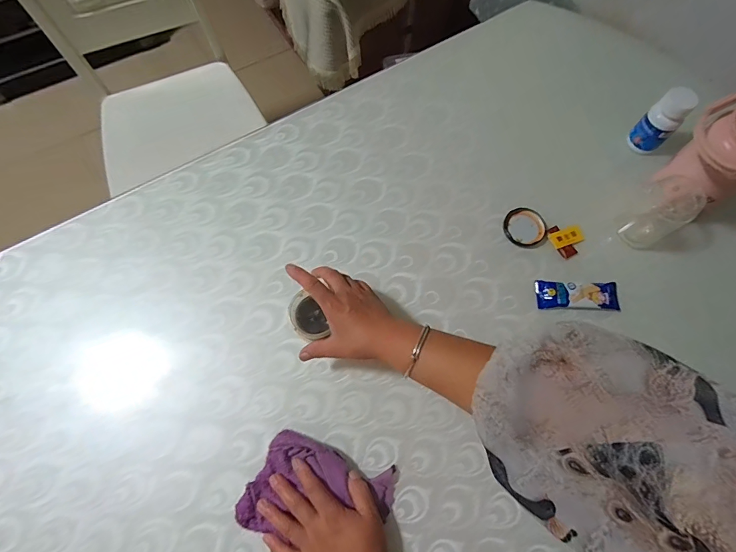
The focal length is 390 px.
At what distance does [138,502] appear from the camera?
493mm

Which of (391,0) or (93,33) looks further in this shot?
(391,0)

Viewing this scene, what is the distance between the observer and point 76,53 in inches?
41.76

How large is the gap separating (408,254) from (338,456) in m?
0.300

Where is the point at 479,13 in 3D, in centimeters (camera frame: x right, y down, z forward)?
(41.7, -97.4, 142.1)

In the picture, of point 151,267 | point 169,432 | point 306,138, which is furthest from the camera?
point 306,138

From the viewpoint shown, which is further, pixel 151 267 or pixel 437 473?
pixel 151 267

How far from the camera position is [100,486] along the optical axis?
0.510 m

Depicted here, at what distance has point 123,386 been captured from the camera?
21.51 inches

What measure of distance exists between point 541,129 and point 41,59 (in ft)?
6.663

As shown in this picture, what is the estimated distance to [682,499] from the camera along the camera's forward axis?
22.1cm

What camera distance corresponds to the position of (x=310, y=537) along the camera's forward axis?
45.0 centimetres

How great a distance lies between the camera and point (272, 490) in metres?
0.481

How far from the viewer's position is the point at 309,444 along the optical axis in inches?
19.40

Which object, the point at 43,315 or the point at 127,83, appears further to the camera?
the point at 127,83

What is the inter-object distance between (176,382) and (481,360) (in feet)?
1.366

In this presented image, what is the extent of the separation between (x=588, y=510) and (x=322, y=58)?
1.441 metres

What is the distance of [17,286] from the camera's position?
58.5 cm

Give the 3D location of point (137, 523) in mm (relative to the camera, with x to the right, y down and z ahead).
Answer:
(-277, 298, 484)

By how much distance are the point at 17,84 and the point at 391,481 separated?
214.3 cm

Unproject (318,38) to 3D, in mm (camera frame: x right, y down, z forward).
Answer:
(-160, -790, 1299)

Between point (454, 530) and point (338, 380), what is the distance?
23.5 cm

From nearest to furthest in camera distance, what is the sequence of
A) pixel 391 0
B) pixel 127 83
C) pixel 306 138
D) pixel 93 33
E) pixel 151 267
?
pixel 151 267 → pixel 306 138 → pixel 93 33 → pixel 391 0 → pixel 127 83
